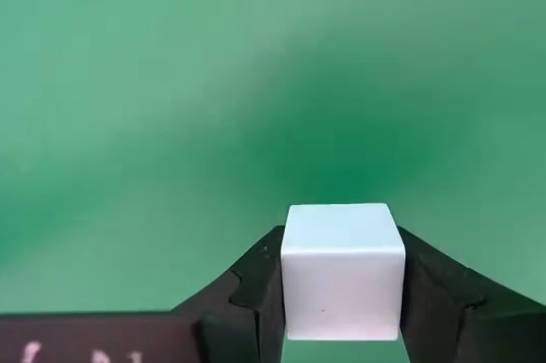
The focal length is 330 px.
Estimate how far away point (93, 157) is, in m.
0.133
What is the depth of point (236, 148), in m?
0.133
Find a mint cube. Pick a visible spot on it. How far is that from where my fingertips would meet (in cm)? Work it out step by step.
Where the fingertips would meet: pixel (334, 244), depth ≈ 11.0 cm
Mint cube: pixel (339, 270), depth ≈ 8.6 cm
Ahead = object depth - fingertip depth = 8.6 - 11.0 = -2.4 cm
Right of the fingertips ≈ -0.1 cm
Down from the fingertips ≈ 0.3 cm
Total distance = √(ahead² + right² + down²) = √((-2.4)² + (-0.1)² + 0.3²) = 2.4 cm
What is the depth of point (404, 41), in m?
0.121
